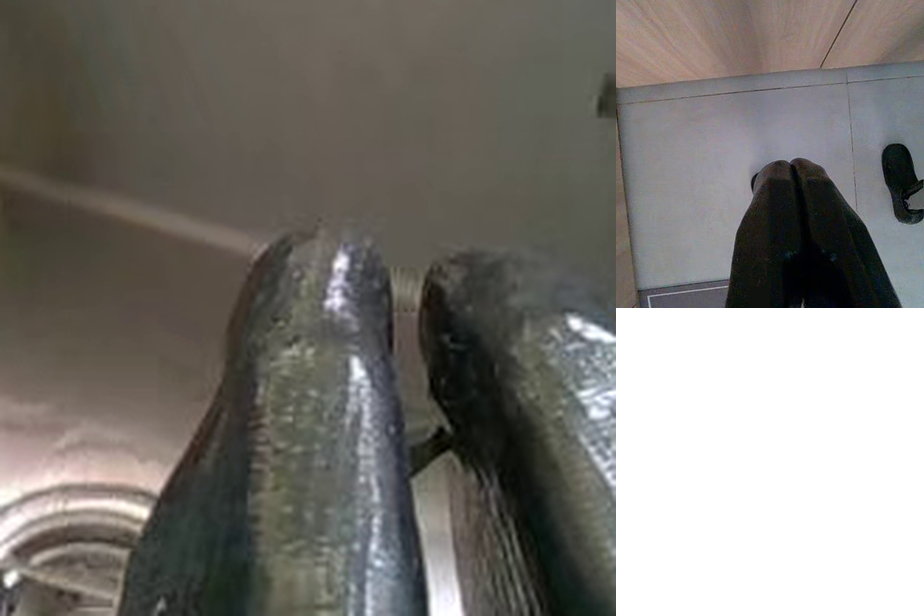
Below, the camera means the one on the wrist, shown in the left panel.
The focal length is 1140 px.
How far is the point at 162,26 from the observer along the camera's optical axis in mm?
492

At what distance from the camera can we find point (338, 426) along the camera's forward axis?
65 mm

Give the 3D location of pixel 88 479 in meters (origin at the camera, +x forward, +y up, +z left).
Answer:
(0.445, -0.068, 0.086)

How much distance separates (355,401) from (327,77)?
1.383ft

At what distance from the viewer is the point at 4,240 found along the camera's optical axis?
0.542 m

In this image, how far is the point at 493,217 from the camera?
1.593ft

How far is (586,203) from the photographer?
1.522ft

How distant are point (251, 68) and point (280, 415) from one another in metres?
0.436

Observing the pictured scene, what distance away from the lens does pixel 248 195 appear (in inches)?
20.90

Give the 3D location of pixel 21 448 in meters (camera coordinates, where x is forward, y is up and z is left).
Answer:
(0.453, -0.057, 0.115)

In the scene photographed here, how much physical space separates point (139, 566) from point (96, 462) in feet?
1.300

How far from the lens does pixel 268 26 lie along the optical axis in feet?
1.548

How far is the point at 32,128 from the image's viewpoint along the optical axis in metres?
0.553

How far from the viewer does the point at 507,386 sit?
2.84 inches

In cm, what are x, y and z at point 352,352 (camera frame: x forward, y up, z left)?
(7.2, -0.3, -0.3)

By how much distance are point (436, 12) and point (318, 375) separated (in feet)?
1.289
